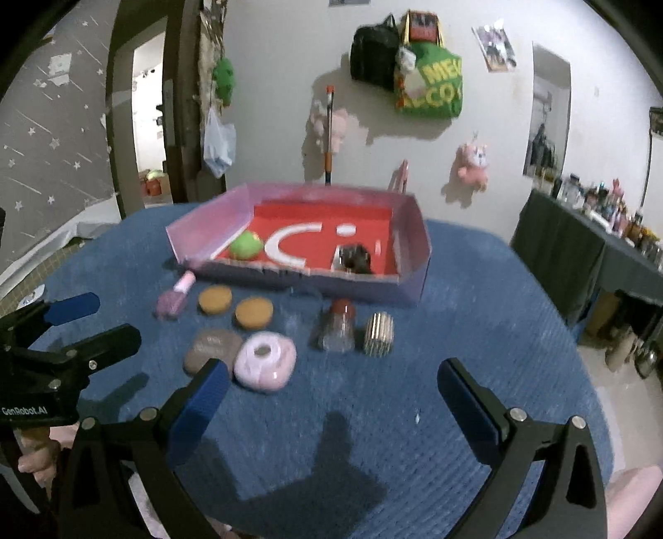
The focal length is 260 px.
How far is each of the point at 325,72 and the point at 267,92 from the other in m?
0.333

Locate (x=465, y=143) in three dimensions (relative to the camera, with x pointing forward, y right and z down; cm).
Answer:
(102.6, 68.5, -74.3)

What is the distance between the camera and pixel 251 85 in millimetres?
1028

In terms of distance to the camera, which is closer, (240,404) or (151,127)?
(240,404)

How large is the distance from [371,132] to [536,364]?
4.151 feet

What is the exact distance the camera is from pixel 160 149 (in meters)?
3.299

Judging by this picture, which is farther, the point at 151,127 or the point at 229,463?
the point at 151,127

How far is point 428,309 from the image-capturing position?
266mm

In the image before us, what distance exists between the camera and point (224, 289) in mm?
262

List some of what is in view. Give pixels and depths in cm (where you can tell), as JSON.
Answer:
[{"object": "shallow pink box", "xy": [410, 245]}, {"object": "green ball", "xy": [246, 245], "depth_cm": 31.6}, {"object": "small clear jar", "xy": [338, 326]}]

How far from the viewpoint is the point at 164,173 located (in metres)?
3.435

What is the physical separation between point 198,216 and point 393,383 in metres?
0.340

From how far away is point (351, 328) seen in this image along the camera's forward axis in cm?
21.4

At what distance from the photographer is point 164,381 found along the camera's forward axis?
0.587 ft

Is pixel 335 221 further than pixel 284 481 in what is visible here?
Yes

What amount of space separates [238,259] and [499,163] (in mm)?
1398

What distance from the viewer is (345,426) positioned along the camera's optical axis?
0.532ft

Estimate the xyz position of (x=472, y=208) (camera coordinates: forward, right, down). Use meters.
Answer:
(1.218, 0.779, -0.441)
